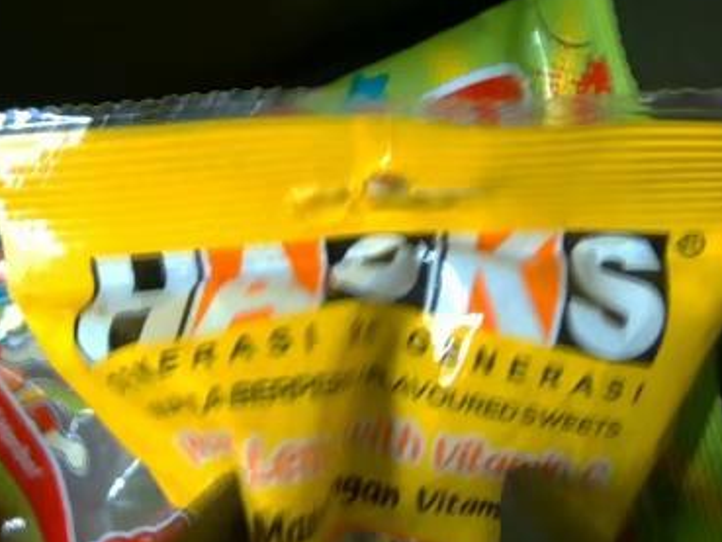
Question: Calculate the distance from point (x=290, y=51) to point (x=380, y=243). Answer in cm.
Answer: 7.1 cm

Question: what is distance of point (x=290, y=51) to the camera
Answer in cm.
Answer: 13.9 cm

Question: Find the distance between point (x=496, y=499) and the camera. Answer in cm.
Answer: 9.1 cm

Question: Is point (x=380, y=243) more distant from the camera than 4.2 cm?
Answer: Yes

